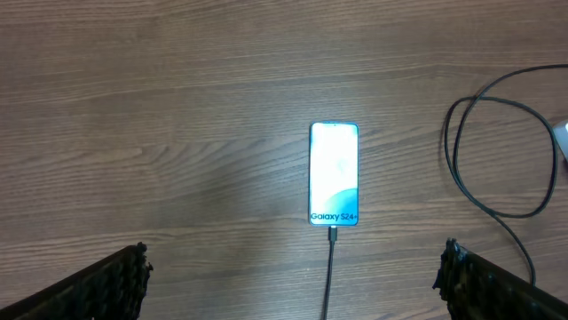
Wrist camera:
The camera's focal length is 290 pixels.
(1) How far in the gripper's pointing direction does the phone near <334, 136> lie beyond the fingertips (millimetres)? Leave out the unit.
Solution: 349
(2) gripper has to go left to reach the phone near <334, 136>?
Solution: no
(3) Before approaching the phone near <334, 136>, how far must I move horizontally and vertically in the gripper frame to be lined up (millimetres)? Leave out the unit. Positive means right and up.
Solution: [77, -92]
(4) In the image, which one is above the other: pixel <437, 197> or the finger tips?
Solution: pixel <437, 197>
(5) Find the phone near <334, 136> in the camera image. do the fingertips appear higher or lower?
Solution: lower
